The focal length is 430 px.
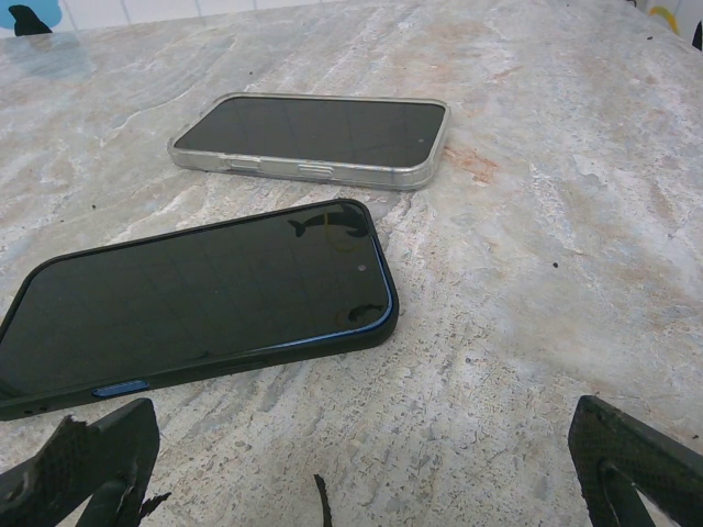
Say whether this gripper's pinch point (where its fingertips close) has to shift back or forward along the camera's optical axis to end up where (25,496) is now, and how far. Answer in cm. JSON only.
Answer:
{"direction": "back", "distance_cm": 3.5}

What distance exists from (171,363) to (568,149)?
21.4 centimetres

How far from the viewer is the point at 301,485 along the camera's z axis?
12.4 cm

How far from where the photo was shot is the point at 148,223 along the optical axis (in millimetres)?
213

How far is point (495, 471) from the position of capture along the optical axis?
0.401 ft

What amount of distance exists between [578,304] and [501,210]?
0.190ft

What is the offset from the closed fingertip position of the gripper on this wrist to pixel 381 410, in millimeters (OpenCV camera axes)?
(6, 12, 43)

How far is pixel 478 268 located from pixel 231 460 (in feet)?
0.375

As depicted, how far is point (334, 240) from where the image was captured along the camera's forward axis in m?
0.175

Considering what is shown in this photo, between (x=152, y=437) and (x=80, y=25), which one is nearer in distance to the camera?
(x=152, y=437)

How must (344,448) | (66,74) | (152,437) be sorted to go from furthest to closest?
(66,74)
(344,448)
(152,437)

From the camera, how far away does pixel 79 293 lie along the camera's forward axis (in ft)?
0.566

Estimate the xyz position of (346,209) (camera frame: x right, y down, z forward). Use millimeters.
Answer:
(-4, -24, 188)

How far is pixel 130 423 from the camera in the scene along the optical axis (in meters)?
0.084

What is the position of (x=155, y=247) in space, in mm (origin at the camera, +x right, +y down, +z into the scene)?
(-87, -7, 187)

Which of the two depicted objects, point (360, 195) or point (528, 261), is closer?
point (528, 261)

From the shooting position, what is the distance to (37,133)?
0.961ft

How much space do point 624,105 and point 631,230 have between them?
11.1cm

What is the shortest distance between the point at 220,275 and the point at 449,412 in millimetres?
100

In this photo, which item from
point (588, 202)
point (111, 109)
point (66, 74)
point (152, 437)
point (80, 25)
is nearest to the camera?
point (152, 437)

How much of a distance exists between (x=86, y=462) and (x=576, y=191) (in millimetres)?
209

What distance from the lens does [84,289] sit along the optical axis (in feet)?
0.571

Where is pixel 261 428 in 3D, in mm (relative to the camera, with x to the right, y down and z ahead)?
(-30, 53, 137)

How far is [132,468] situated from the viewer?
85 mm

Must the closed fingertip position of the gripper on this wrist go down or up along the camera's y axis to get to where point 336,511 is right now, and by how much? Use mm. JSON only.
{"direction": "down", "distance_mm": 34}

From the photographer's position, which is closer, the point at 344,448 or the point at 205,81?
the point at 344,448

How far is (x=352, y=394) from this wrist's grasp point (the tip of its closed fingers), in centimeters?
4.8
